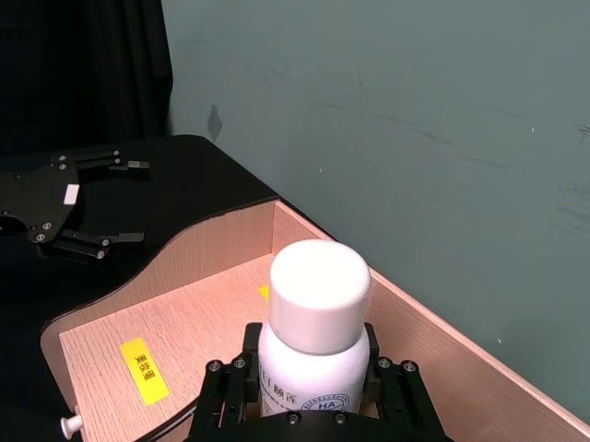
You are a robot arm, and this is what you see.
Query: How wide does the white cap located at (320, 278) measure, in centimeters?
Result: 3.1 centimeters
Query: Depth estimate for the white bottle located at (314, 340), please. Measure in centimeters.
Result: 11.5 centimeters
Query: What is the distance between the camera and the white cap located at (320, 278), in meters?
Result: 0.118 meters
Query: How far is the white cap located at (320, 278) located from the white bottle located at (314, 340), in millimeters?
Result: 20 millimeters
